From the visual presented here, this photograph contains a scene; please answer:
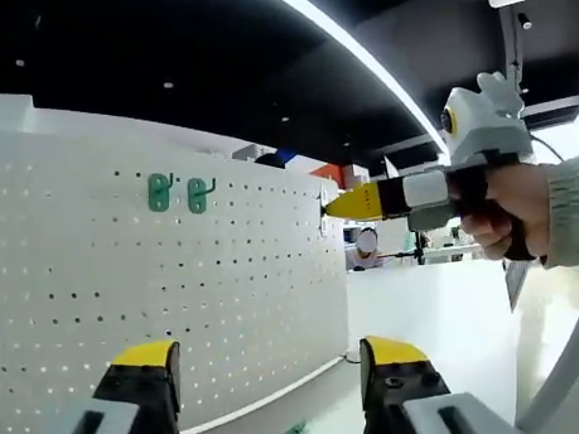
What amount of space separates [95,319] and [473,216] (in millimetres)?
354

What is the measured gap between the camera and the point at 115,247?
0.761 feet

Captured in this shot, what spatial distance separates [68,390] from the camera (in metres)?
0.157

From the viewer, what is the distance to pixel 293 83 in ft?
9.445

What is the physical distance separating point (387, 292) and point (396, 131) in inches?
166.32

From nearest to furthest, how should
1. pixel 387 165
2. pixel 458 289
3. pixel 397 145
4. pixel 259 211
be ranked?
pixel 259 211, pixel 458 289, pixel 387 165, pixel 397 145

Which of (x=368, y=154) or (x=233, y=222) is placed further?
(x=368, y=154)

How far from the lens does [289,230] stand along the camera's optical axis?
426 millimetres

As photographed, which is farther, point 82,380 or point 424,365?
point 82,380

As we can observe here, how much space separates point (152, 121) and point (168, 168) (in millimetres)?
2985

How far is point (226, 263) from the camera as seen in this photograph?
332 mm

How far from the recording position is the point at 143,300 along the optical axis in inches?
9.66

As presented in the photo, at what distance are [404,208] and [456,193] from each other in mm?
39

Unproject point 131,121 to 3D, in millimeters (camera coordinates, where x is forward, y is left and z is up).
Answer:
(2464, 1735, 1073)

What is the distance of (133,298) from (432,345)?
0.560m

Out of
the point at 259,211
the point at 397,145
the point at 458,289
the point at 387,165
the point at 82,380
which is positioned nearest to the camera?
the point at 82,380

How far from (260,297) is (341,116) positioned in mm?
3879

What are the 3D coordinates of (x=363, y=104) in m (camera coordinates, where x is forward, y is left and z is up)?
(3.512, -1.096, 1.616)

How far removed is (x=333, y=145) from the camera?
15.085 ft

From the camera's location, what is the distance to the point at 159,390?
6.7cm

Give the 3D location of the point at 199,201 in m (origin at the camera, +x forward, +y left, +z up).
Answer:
(0.314, 0.109, 0.019)

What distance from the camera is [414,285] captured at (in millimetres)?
1158

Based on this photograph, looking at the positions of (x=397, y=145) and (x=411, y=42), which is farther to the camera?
(x=397, y=145)
